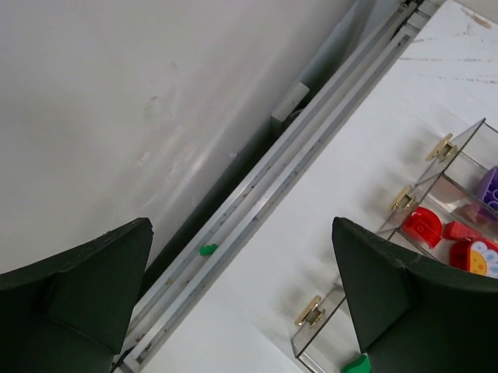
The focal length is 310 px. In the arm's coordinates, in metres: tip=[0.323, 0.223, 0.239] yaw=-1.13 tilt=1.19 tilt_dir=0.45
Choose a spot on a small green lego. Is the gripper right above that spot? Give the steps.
Small green lego: at (207, 249)
Spot straight below the gripper: (254, 259)
Gap right in the picture ≈ -0.060 m
Gap up in the picture ≈ 0.015 m
Picture right, in the arm's axes = (cos(yaw), sin(yaw)) = (cos(-1.13), sin(-1.13)) = (0.427, -0.904)
Picture up, in the arm's axes = (-sin(yaw), cos(yaw)) = (0.904, 0.427)
Move = gap right × picture right + gap up × picture up = -0.060 × (0.427, -0.904) + 0.015 × (0.904, 0.427) = (-0.012, 0.061) m
New position = tip + move = (0.323, 0.223) + (-0.012, 0.061) = (0.311, 0.284) m
Length of the move = √((-0.012)² + 0.061²) = 0.062 m
Lined up (within 0.02 m)? 0.062 ≥ 0.02, so no
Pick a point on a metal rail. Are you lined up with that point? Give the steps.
Metal rail: at (311, 141)
Spot straight below the gripper: (254, 259)
Gap right in the picture ≈ 0.078 m
Gap up in the picture ≈ 0.153 m
Picture right, in the arm's axes = (cos(yaw), sin(yaw)) = (cos(-1.13), sin(-1.13)) = (0.427, -0.904)
Picture up, in the arm's axes = (-sin(yaw), cos(yaw)) = (0.904, 0.427)
Move = gap right × picture right + gap up × picture up = 0.078 × (0.427, -0.904) + 0.153 × (0.904, 0.427) = (0.172, -0.005) m
New position = tip + move = (0.323, 0.223) + (0.172, -0.005) = (0.495, 0.218) m
Length of the move = √(0.172² + (-0.005)²) = 0.172 m
Lined up (within 0.02 m)? 0.172 ≥ 0.02, so no
